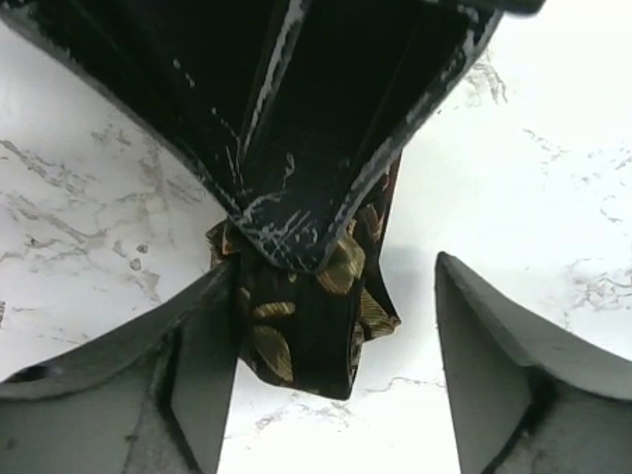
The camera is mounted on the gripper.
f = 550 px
- How much distance separates the camera from the surface at <256, 436> (mm)?
- About 189 mm from the camera.
- Report the point-to-point distance between the surface at <256, 436> and the surface at <39, 470>. (Unit: mm)
- My estimate is 137 mm.
- At what distance from the camera does the surface at <217, 154> appear (mm)?
- 102 mm, roughly.
- Which object lies further away from the lens, the surface at <171, 81> or the surface at <39, 470>?
- The surface at <171, 81> is the farther one.
- Which one is more in the foreground, the surface at <295, 438> or the surface at <113, 73>?
- Going with the surface at <113, 73>.
- depth of the surface at <140, 438>
(Unit: mm)
- It's roughly 77 mm from the lens.
- Calculate the distance from the surface at <113, 73> to the surface at <295, 438>. (Unit: mm)
- Roughly 142 mm.
